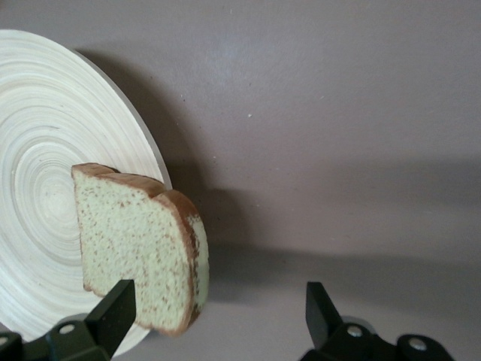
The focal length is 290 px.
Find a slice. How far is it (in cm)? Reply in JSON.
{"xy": [143, 247], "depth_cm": 20.2}
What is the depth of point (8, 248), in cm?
31.4
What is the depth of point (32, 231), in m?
0.305
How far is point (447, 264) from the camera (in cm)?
19.4
